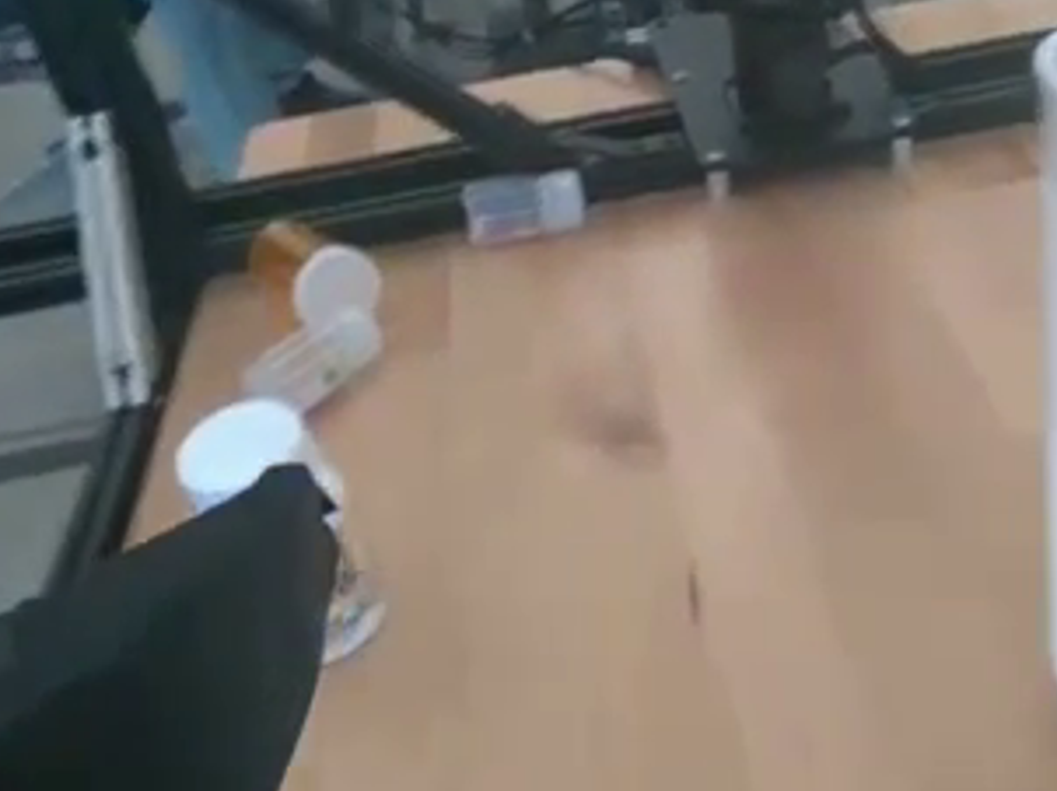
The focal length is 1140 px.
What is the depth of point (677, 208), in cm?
63.6
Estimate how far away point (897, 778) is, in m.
0.35
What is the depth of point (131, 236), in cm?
58.7
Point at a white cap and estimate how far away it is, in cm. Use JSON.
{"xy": [337, 281], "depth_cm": 56.8}
